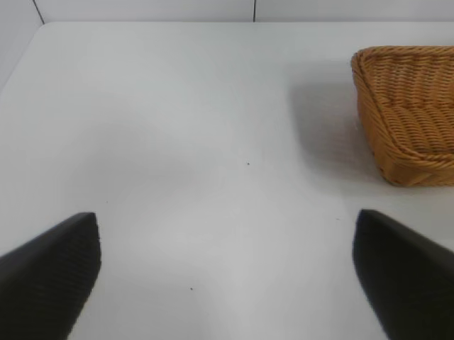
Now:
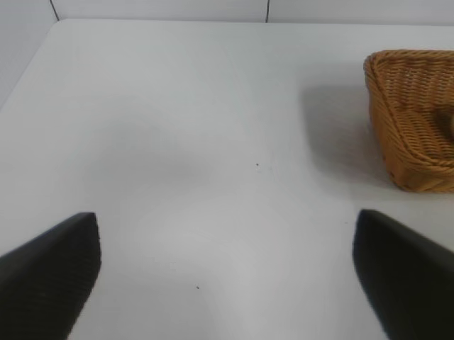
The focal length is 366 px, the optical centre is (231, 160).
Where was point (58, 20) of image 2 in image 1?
[43, 23]
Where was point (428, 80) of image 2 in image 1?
[415, 75]
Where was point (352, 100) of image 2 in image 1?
[341, 97]
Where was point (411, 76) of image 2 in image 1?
[397, 72]
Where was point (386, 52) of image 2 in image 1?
[373, 49]
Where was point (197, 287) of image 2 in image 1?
[191, 289]
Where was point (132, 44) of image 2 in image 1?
[119, 46]
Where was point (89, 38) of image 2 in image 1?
[76, 41]
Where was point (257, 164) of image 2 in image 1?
[248, 163]
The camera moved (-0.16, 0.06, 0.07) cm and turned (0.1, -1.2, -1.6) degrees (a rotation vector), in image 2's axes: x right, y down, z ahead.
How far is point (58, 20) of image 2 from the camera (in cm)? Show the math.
In image 1: (43, 23)
Lens distortion: small
Corrected for the turn = (43, 23) rotated by (-0.1, 1.2, 1.6) degrees = (57, 20)
Shift in x = 57 - 58 = -1 px, too small to triangulate
Estimated depth: about 68.0 cm
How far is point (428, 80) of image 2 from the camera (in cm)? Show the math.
In image 1: (415, 75)
Lens distortion: small
Corrected for the turn = (415, 75) rotated by (-0.1, 1.2, 1.6) degrees = (427, 80)
Shift in x = 427 - 428 = -1 px, too small to triangulate
Estimated depth: about 50.9 cm
